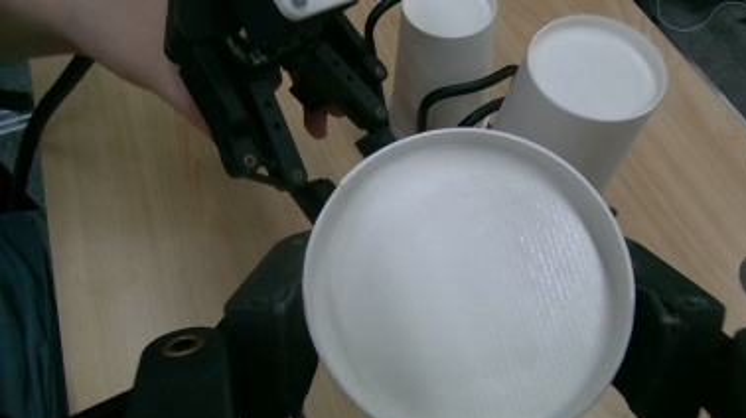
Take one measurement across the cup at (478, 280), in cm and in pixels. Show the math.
True size ≈ 5.6 cm
Opposite edges: (355, 404), (581, 178)
Size in the image = √((581 - 355)² + (404 - 178)²) = 320 px
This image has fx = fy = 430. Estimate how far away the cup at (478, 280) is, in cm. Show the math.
Distance from the camera = focal length · true size / size in the image = 430 · 5.6 / 320 = 7.5 cm
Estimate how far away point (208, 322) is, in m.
0.318
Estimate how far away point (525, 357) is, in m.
0.073
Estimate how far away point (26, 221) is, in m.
0.391
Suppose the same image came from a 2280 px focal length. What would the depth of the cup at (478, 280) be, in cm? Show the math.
Distance from the camera = focal length · true size / size in the image = 2280 · 5.6 / 320 = 39.9 cm
